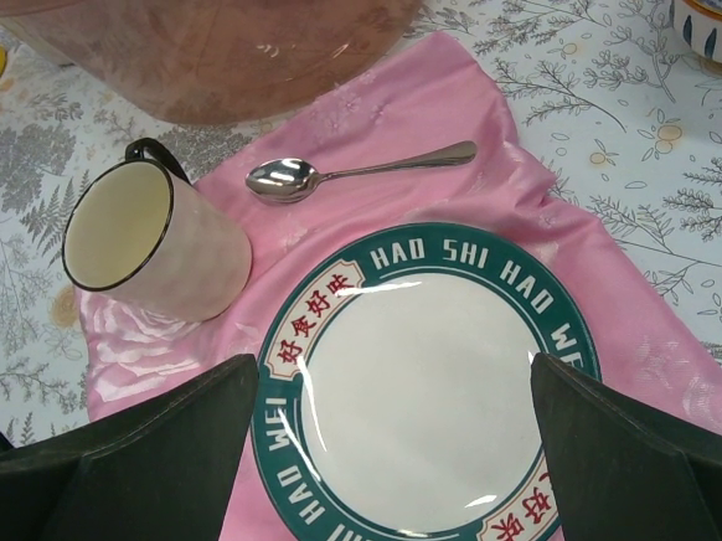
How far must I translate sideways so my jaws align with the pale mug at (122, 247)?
Left: 178 millimetres

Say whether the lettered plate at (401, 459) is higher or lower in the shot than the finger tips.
Lower

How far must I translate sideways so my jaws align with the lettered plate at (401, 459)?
Right: 3 millimetres

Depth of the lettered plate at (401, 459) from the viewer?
Around 271 millimetres

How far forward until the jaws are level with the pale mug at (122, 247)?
Around 147 millimetres

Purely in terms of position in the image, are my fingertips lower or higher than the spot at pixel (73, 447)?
Higher

